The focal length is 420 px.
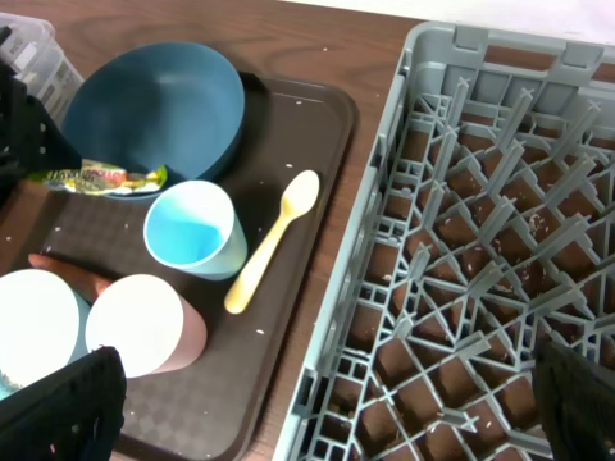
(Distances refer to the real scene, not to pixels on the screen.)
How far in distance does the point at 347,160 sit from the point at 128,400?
312 millimetres

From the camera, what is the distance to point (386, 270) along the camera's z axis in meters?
0.387

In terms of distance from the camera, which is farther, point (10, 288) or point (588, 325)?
point (10, 288)

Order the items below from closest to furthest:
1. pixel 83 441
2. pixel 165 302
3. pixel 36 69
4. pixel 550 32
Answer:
pixel 83 441
pixel 165 302
pixel 36 69
pixel 550 32

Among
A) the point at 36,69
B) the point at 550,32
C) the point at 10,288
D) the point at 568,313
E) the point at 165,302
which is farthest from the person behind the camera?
the point at 550,32

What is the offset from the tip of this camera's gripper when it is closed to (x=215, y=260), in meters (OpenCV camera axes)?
(-0.078, -0.009, 0.252)

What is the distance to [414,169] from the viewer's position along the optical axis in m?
0.416

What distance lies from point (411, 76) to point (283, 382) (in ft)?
1.007

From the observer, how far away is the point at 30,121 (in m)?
0.339

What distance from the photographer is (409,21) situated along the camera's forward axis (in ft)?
1.669

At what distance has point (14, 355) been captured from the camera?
15.70 inches

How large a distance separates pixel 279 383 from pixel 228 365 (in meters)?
0.050

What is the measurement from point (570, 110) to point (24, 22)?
0.576m

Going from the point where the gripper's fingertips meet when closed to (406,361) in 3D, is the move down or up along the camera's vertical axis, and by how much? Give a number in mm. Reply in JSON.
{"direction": "down", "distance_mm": 78}

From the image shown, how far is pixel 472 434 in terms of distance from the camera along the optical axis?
33.1 centimetres

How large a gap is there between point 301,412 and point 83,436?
0.214 m

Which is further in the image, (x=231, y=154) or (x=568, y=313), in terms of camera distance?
(x=231, y=154)

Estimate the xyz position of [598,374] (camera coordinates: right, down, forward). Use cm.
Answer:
(5.4, 2.6, 7.4)

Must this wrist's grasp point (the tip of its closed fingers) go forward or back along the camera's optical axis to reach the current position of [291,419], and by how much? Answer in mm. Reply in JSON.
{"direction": "forward", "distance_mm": 170}

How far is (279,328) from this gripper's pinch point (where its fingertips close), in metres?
0.292

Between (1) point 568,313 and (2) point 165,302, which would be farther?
(1) point 568,313

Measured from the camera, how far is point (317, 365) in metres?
0.278

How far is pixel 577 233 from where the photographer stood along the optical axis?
0.316m

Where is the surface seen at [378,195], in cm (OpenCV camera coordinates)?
(6.3, -3.1, 36.8)

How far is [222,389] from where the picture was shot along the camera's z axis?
0.370 meters

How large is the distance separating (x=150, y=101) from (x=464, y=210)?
0.376 m

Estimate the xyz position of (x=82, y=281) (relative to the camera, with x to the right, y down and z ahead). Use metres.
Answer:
(-0.216, 0.049, 0.406)
